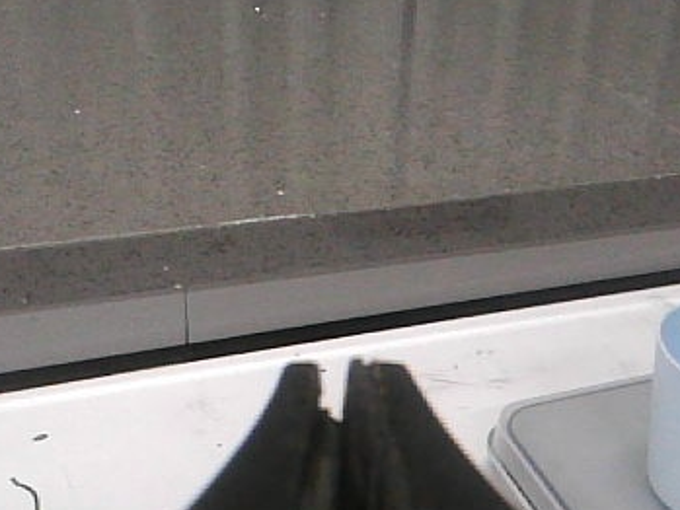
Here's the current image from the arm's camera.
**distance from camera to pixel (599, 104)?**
74.6 cm

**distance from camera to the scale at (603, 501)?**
45.2 cm

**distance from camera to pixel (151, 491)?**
50.3 cm

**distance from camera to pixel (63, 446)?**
53.0 cm

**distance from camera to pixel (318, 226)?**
57.5 cm

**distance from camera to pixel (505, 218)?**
61.5 cm

